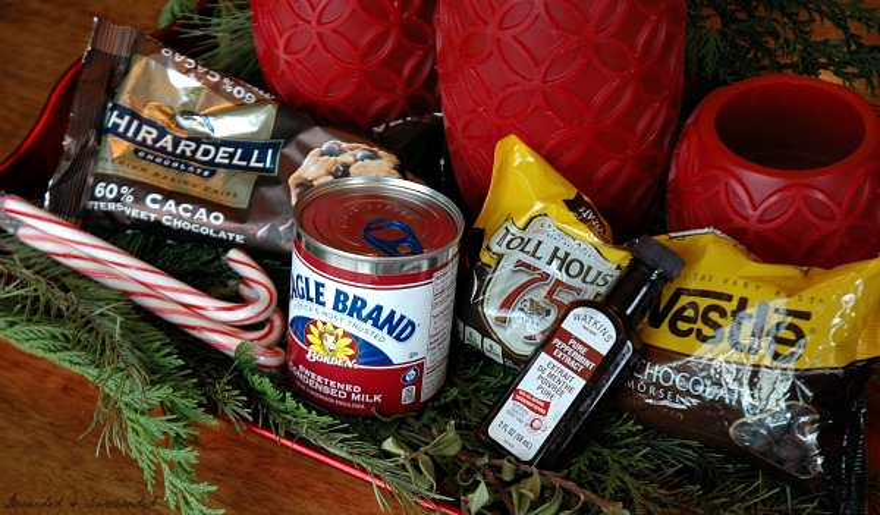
the eagle brand condensed milk can width across: 0.069 m
length of the red and white striped candy cane seen at (163, 304): 0.136 m
true distance the ghirardelli chocolate bag seen at (191, 151) to the peppermint extract bottle seen at (580, 360): 0.241 m
the can lid seen at (379, 217) max extent: 0.074 m
depth at the peppermint extract bottle seen at (580, 360): 0.681 m
the can lid seen at (379, 217)–the eagle brand condensed milk can seen at (373, 292) distance: 0.044 m
the peppermint extract bottle seen at (580, 360) estimated length: 0.109 m
